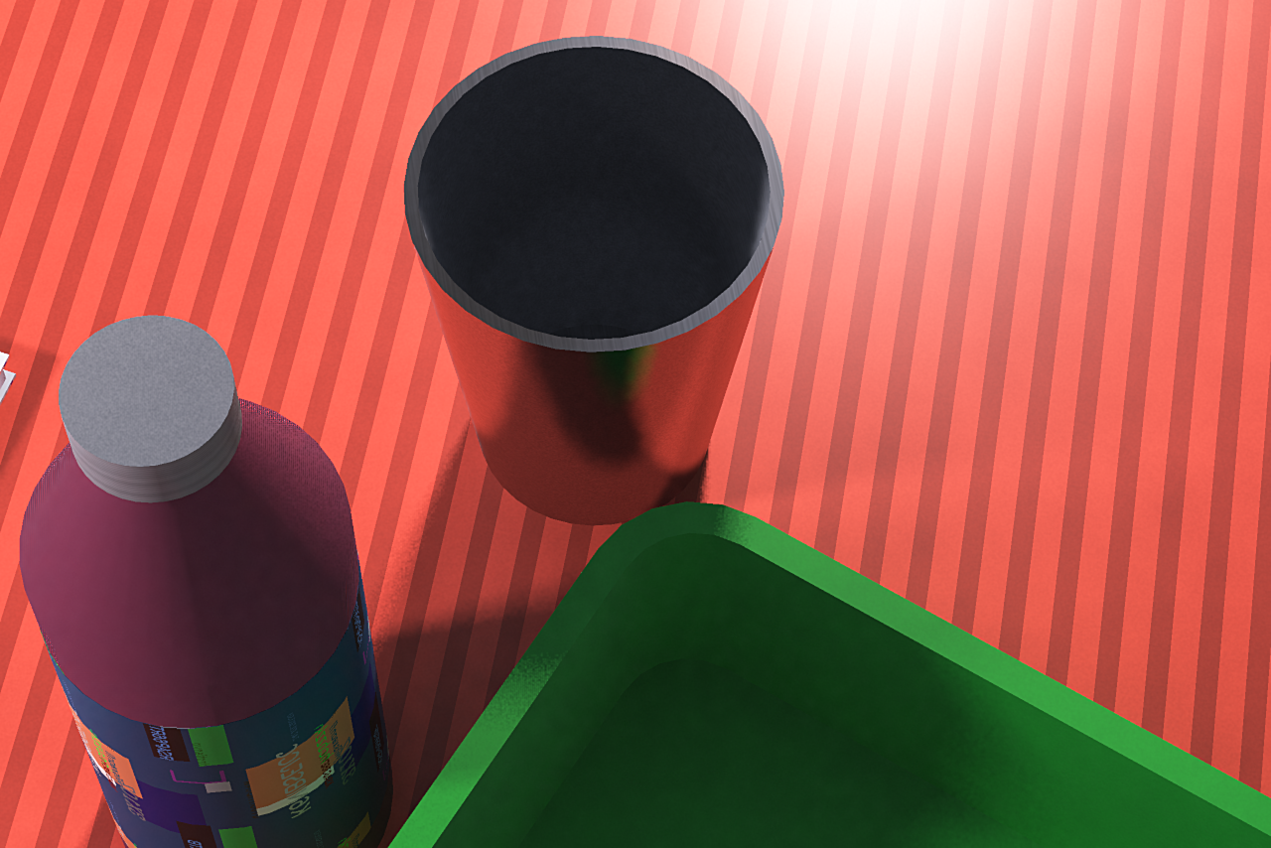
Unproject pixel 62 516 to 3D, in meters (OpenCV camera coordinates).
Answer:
(-0.103, 0.017, 0.521)

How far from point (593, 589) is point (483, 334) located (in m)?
0.058

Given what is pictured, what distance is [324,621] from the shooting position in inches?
21.16

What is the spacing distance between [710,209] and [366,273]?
4.22 inches

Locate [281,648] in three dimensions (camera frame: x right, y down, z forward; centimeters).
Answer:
(-6.5, 4.1, 53.1)

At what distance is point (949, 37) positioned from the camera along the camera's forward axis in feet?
2.491

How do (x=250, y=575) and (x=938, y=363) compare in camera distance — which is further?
(x=938, y=363)

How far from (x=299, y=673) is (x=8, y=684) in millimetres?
147

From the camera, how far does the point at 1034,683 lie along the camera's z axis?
1.954ft

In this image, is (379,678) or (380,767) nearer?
(380,767)

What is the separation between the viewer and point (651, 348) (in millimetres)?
596

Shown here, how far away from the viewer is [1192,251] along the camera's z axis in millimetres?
727

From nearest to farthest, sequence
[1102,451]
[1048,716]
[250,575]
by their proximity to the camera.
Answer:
1. [250,575]
2. [1048,716]
3. [1102,451]

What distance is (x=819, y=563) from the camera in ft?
1.997

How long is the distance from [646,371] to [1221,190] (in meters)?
0.201

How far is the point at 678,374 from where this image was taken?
2.021 ft

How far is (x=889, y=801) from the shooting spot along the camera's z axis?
0.650 metres

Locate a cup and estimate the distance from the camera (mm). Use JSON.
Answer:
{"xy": [594, 247], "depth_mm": 686}
